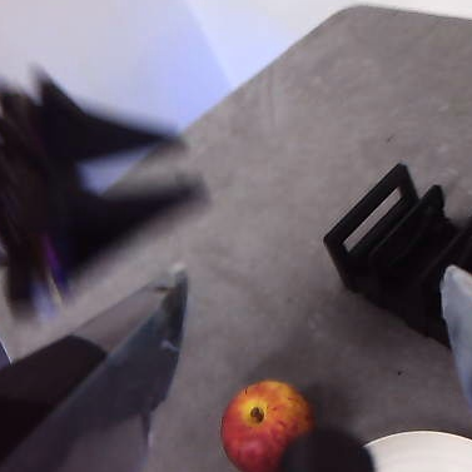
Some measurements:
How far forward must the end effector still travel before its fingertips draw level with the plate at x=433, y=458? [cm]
Approximately 20.1 cm.
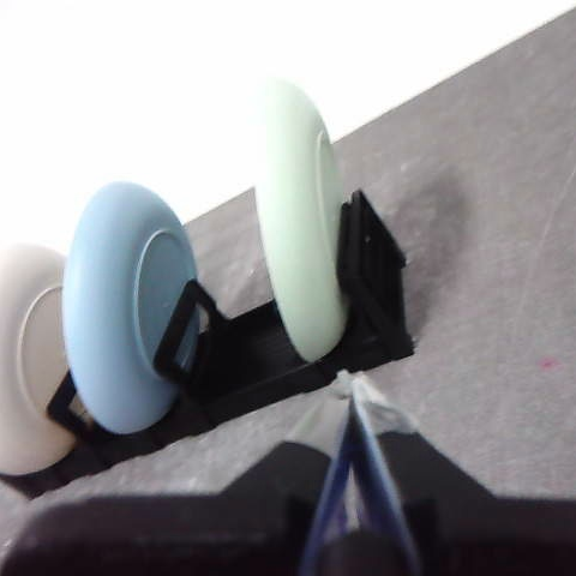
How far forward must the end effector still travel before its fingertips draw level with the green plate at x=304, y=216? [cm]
Approximately 18.1 cm.
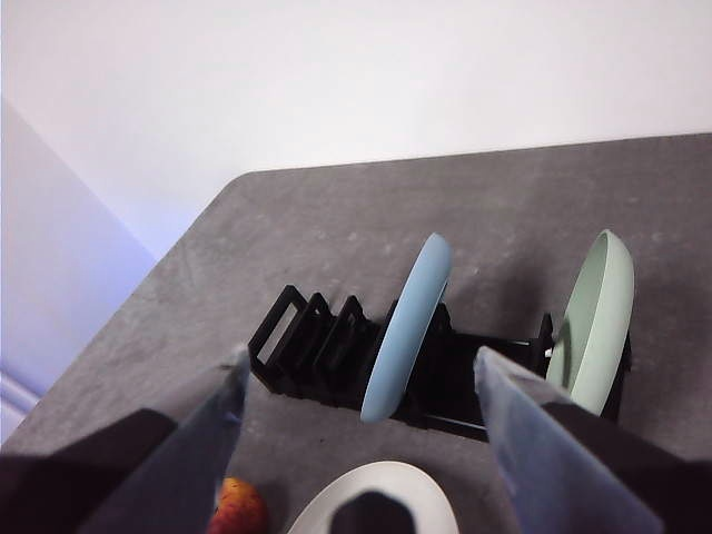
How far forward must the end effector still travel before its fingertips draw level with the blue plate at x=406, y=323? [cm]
Approximately 24.2 cm.
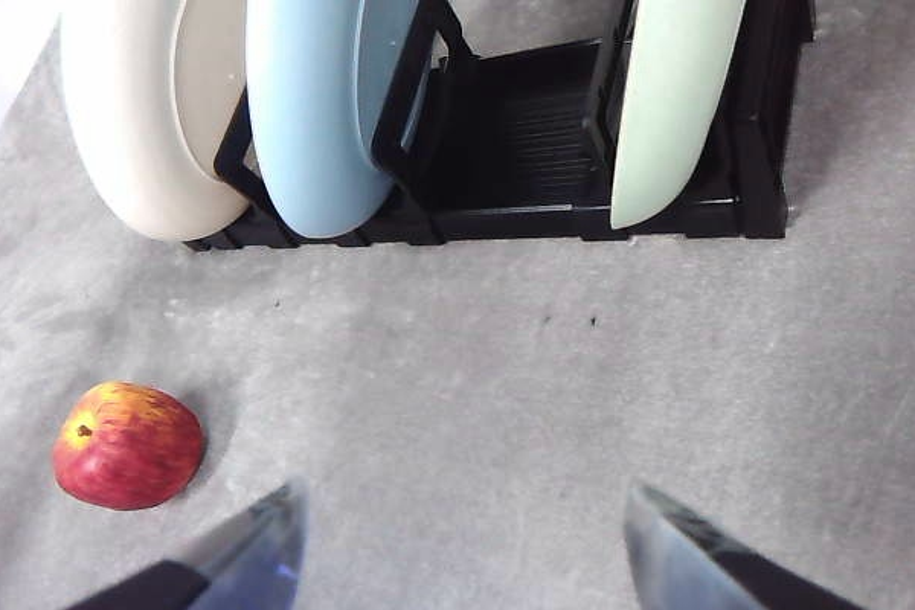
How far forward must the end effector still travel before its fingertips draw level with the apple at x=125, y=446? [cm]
Approximately 21.6 cm.
